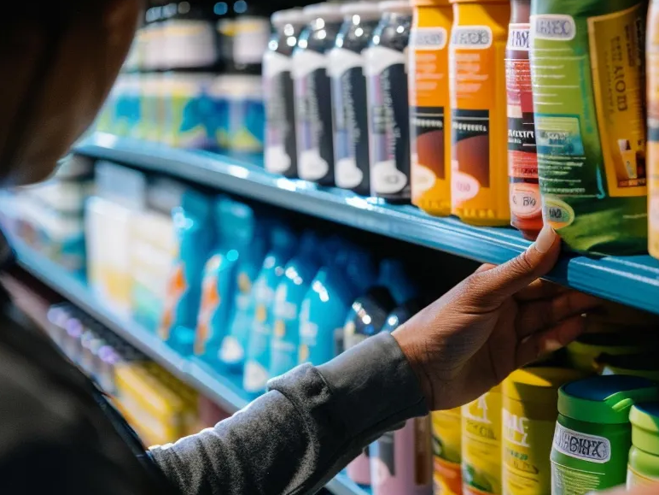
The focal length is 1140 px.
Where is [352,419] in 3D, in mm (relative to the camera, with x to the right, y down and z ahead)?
(30, 222, 1481)

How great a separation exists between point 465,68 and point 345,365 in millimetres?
430

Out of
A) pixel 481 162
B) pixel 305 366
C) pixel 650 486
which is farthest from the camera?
pixel 305 366

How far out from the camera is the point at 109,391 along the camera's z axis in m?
3.13

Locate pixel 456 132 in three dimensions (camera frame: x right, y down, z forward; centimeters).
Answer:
(15, -13, 131)

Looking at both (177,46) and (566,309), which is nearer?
(566,309)

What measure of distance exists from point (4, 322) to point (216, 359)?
150 centimetres

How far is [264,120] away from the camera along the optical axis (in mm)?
2207

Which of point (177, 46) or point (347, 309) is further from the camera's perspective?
point (177, 46)

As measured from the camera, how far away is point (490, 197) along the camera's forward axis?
1293mm

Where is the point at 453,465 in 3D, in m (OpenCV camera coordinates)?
(0.17, 0.31, 1.59)

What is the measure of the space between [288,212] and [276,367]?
61 cm

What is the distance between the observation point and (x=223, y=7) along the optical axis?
115 inches

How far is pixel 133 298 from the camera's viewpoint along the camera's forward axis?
287 centimetres

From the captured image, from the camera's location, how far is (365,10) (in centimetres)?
164

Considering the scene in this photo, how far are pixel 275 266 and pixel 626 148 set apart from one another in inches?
47.5

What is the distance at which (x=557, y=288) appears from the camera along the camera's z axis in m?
1.48

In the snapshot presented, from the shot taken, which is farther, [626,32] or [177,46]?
[177,46]

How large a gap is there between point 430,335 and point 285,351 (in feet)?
2.05

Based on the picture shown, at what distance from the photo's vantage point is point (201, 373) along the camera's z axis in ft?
7.54

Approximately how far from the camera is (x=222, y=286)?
2.34 metres

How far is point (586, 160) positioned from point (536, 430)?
40cm

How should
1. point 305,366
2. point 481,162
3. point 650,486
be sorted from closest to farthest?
point 650,486
point 481,162
point 305,366
